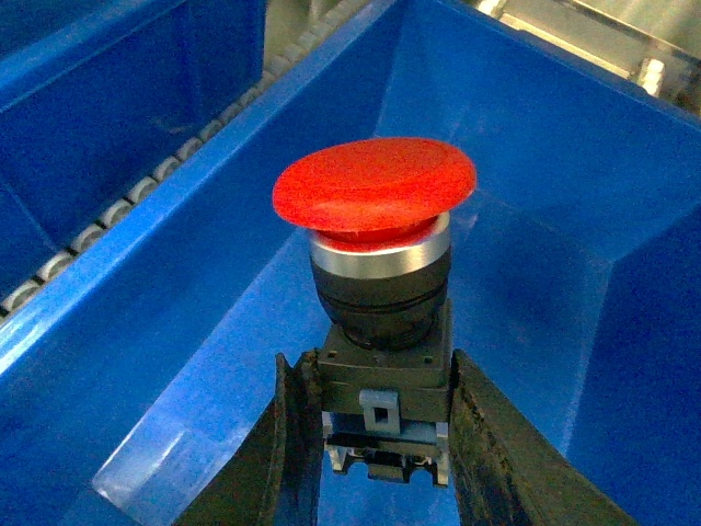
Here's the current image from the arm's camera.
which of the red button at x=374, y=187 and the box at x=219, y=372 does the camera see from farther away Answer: the box
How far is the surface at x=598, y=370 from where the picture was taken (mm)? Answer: approx. 405 mm
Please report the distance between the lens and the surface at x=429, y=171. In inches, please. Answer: approx. 3.2 in
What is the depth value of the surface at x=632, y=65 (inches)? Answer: approx. 30.3 in
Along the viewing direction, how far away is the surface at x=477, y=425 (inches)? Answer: approx. 3.0 in
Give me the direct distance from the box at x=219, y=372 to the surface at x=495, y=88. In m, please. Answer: approx. 0.355 m
